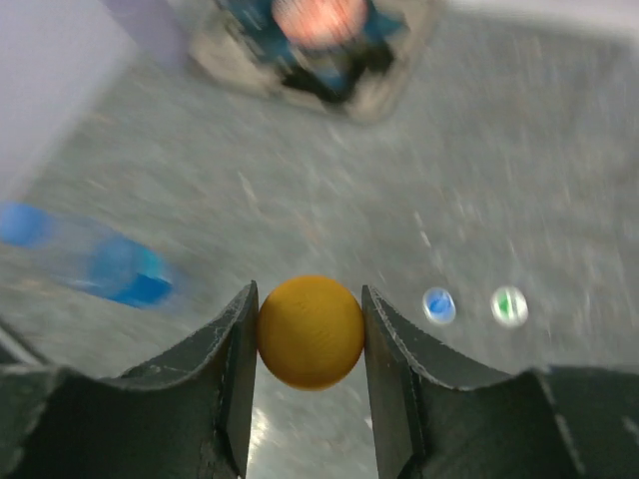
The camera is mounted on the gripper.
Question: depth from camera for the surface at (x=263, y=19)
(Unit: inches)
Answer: 24.5 inches.

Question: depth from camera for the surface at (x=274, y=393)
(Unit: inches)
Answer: 16.5 inches.

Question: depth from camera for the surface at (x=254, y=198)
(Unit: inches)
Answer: 20.4 inches.

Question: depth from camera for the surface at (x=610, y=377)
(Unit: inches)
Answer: 1.3 inches.

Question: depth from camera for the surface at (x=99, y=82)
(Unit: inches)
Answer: 26.9 inches.

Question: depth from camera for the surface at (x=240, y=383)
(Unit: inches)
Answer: 3.7 inches.

